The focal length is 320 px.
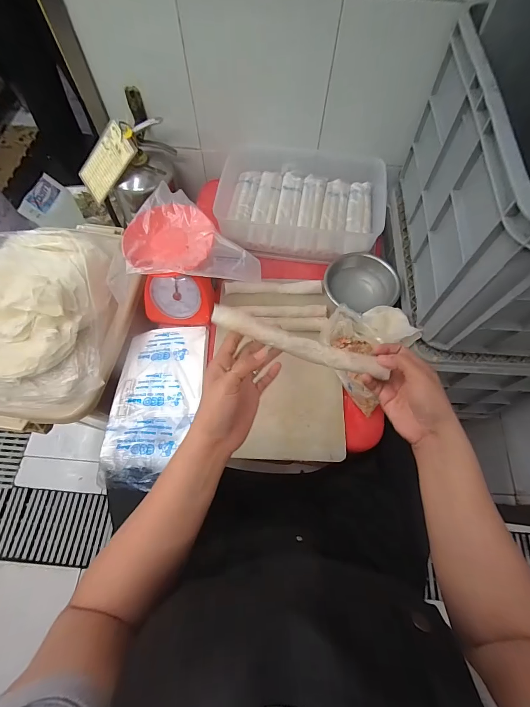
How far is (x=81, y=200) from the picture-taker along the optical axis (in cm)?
112.7

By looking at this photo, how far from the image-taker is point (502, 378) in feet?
2.236

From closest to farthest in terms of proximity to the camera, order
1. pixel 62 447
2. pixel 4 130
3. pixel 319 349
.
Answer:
pixel 319 349 < pixel 62 447 < pixel 4 130

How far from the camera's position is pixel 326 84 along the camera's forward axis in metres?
0.707

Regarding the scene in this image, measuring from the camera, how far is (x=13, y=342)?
57.5cm

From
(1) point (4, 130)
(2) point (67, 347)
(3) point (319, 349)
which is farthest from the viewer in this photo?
(1) point (4, 130)

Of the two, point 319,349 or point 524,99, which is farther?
point 524,99

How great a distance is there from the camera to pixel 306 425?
1.941 ft

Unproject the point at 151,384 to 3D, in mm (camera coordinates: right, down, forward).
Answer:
(-223, 61, 619)

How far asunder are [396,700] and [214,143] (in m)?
1.015

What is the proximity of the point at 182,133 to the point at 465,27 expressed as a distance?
2.038 feet

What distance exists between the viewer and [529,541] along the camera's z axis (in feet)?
3.260

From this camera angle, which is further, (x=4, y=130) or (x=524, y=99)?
(x=4, y=130)

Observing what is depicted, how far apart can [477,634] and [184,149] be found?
3.615 feet

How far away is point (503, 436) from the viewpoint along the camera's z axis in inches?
33.83

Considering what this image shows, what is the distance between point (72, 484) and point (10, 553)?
0.817ft

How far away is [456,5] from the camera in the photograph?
0.543 meters

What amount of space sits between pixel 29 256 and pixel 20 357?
0.225 metres

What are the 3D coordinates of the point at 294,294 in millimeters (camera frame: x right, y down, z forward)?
(67, -132, 711)

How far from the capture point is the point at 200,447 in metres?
0.352

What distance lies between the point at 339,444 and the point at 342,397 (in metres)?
0.093

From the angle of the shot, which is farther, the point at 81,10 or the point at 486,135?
the point at 81,10

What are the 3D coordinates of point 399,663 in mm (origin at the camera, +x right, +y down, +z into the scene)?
(92, 211, 215)
